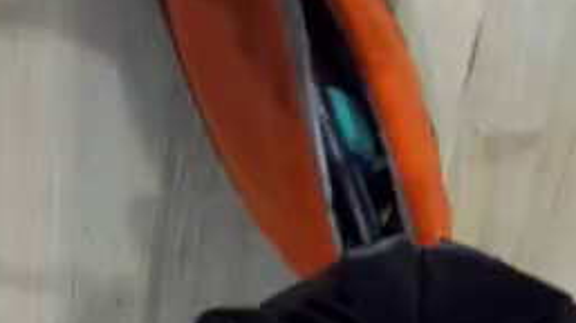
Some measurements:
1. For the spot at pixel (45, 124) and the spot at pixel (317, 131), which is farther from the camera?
The spot at pixel (45, 124).
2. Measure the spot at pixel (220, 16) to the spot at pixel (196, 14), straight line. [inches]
About 0.6 inches.
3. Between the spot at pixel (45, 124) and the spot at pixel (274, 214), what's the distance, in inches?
About 4.3 inches.
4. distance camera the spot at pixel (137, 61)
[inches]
About 14.6 inches.
